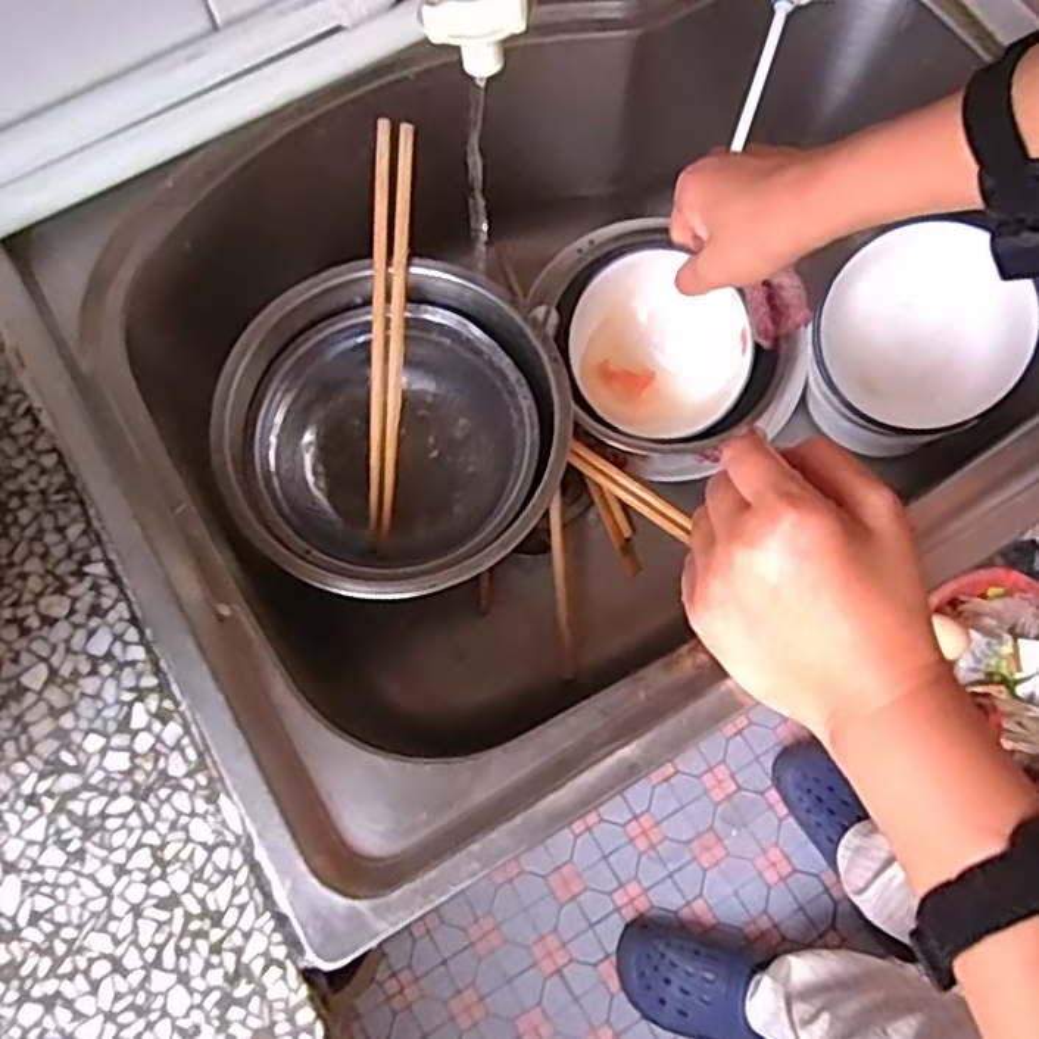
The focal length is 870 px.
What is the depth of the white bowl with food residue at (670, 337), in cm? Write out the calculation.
Opposite edges: (660, 248), (660, 440)
Physical size ≈ 13.0 cm
Size in the image = 440 − 248 = 192 px
Depth = focal length × physical size ÷ size in the image = 870 × 13.0 ÷ 192 = 58.9 cm
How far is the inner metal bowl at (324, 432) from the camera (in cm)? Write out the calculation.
Opposite edges: (247, 445), (541, 445)
Physical size ≈ 17.2 cm
Size in the image = 541 − 247 = 294 px
Depth = focal length × physical size ÷ size in the image = 870 × 17.2 ÷ 294 = 50.9 cm
